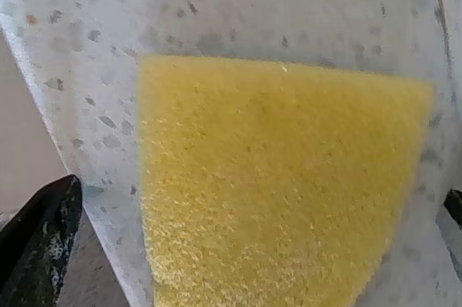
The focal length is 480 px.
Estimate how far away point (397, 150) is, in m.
0.117
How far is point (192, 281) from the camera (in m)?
0.122
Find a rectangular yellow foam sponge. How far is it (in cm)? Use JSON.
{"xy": [280, 142], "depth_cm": 11.3}
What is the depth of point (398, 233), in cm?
13.6
